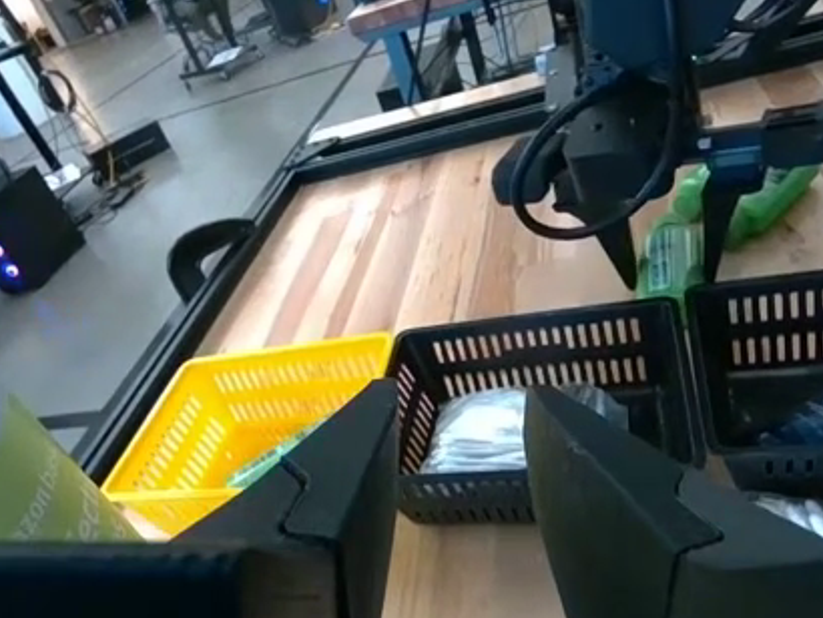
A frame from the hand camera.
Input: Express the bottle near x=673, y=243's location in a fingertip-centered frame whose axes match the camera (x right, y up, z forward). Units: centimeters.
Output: (15.9, 6.1, 30.2)
